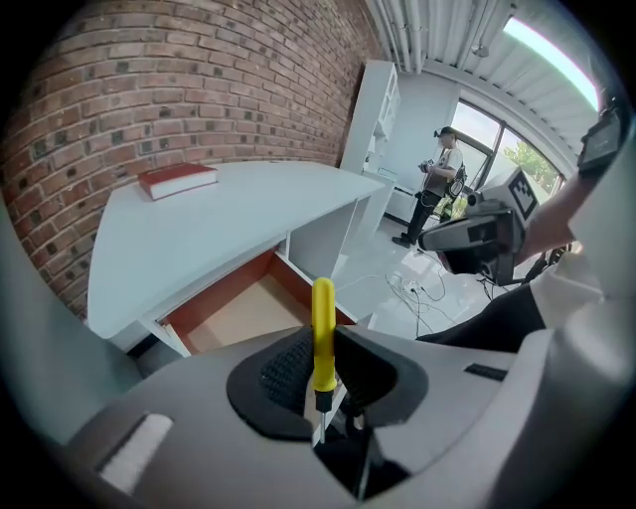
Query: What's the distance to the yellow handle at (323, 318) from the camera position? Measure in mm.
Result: Approx. 112 millimeters.
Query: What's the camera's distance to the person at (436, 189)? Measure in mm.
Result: Approx. 1480 millimeters.
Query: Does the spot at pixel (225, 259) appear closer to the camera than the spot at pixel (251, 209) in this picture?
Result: Yes.
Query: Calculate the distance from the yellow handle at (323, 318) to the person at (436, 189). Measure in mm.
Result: Approx. 2114 millimeters.
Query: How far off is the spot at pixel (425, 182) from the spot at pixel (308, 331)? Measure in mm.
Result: Approx. 2143 millimeters.
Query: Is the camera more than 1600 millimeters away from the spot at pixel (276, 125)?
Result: No.
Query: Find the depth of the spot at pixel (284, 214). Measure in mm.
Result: Approx. 264 millimeters.
